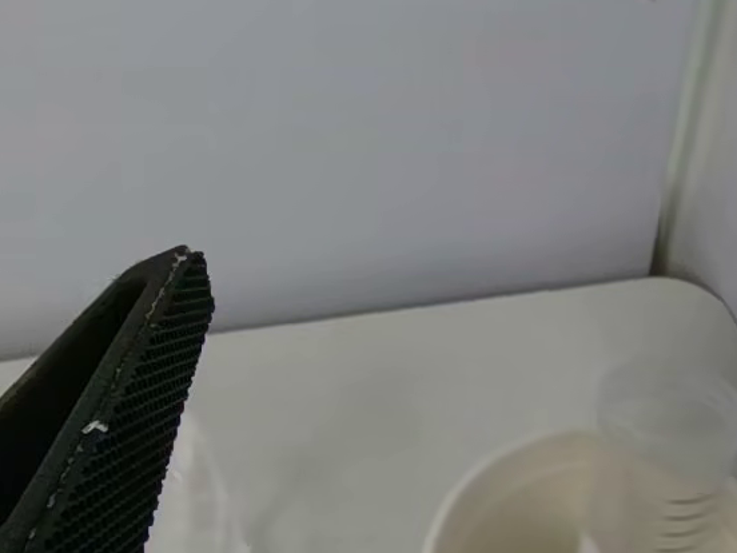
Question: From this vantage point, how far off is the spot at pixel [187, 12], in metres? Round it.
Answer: around 0.28 metres

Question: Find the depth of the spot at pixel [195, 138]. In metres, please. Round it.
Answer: around 0.32 metres

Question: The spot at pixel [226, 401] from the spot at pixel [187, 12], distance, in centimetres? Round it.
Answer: around 14 centimetres

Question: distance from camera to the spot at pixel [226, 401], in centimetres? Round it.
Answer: around 34 centimetres

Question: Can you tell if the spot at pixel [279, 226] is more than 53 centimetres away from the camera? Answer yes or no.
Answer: no

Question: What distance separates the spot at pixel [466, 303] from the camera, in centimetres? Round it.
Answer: around 36 centimetres

